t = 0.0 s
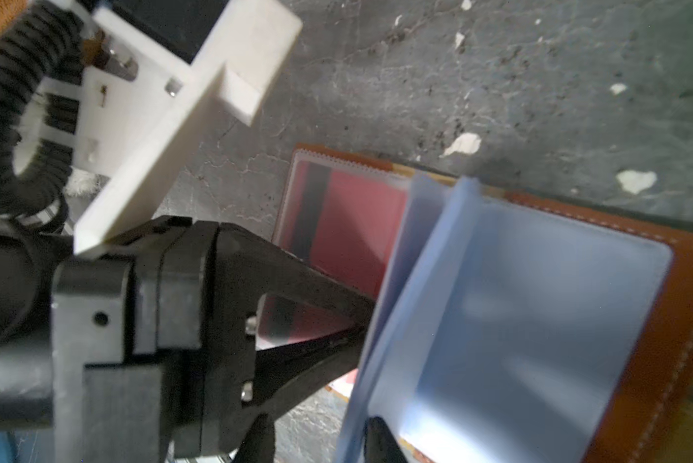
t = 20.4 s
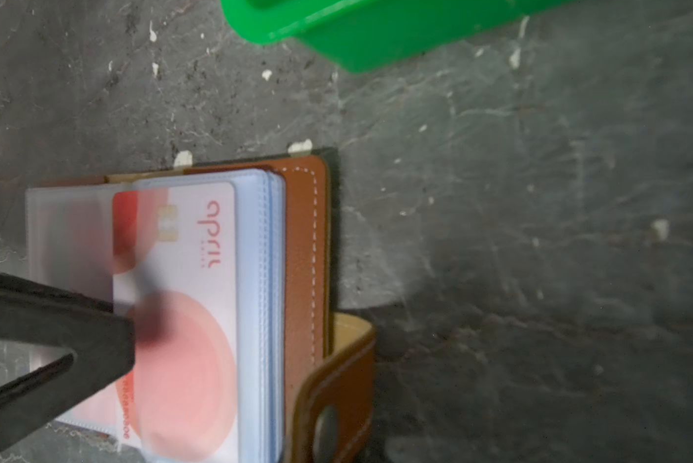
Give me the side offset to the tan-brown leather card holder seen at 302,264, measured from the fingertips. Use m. left by 0.004 m
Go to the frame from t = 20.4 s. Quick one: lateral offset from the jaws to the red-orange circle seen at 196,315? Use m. left by 0.038 m
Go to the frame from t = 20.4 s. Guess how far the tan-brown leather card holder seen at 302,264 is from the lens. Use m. 0.093 m
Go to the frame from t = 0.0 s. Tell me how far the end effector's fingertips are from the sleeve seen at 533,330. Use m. 0.079 m
